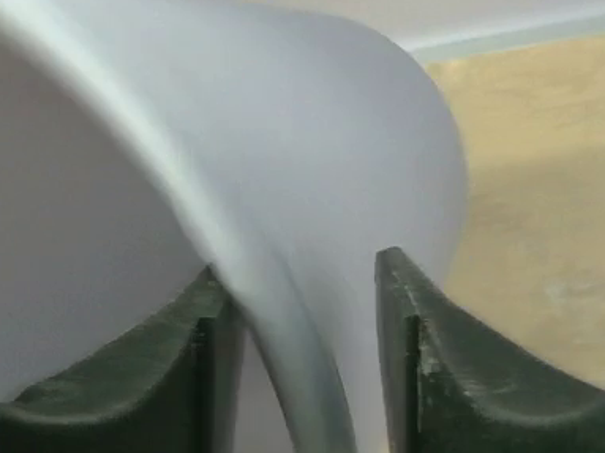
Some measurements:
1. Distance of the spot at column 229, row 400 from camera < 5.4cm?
no
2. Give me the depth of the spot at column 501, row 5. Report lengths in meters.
Close to 0.633m.
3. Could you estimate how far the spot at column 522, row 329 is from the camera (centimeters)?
The depth is 52.3cm.
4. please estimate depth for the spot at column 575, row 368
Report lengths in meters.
The spot at column 575, row 368 sits about 0.499m away.
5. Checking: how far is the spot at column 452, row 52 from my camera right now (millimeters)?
It's roughly 667mm from the lens.
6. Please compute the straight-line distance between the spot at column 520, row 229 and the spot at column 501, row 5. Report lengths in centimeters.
Somewhere around 22.5cm.
